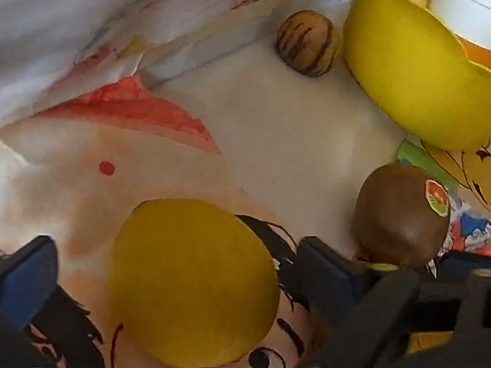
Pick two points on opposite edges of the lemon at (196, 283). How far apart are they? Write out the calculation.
True span ≈ 5.3 cm
Edge pixels: (109, 283), (277, 283)
Apparent span = 277 - 109 = 168 px
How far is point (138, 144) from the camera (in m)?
0.211
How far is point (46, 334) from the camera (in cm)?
14.6
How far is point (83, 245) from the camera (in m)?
0.175
